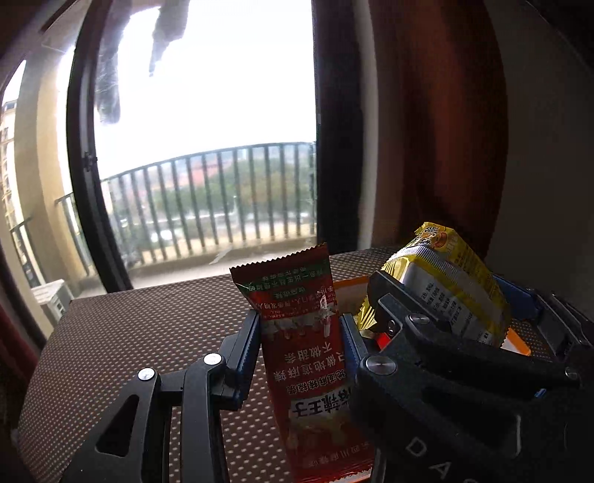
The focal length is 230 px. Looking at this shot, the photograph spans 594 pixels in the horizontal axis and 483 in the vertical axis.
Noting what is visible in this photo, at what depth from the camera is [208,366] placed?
72mm

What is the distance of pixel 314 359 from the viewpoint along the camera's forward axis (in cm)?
10.0

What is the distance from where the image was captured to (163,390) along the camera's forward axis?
6.3cm

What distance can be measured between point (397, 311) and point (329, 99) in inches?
23.25

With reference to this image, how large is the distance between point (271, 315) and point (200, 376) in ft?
0.151

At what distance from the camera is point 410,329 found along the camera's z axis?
0.278ft

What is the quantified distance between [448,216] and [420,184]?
0.391ft

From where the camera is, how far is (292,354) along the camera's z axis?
0.100m

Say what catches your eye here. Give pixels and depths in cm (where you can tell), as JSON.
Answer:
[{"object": "large window", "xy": [208, 148]}, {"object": "brown dotted cloth", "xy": [130, 334], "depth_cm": 34.2}, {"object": "red snack packet", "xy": [301, 356], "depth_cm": 10.0}]

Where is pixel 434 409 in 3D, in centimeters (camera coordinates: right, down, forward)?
(4.0, 4.3, 4.9)

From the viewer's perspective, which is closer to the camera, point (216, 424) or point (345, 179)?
point (216, 424)

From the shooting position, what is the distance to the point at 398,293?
113 millimetres

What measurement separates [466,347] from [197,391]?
3.90 inches

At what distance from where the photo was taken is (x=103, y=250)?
495mm

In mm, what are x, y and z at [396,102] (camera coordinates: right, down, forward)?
(244, -406, 428)

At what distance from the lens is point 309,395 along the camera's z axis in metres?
0.095

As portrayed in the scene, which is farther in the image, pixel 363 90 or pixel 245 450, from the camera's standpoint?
pixel 363 90

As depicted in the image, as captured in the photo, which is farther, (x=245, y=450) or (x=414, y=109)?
(x=414, y=109)
